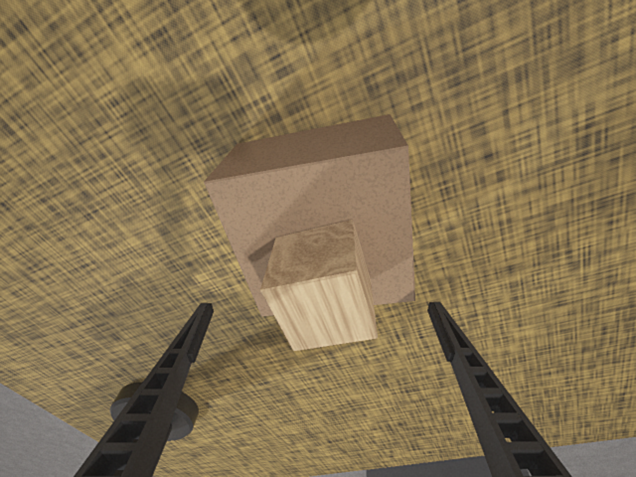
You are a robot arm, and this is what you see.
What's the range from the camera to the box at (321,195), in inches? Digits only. 5.5
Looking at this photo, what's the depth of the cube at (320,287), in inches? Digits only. 4.6
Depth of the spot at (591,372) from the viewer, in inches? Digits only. 11.2
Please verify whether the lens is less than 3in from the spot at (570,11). no
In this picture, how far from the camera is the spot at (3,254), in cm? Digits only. 24.5
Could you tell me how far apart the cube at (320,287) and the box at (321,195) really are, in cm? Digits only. 4.3
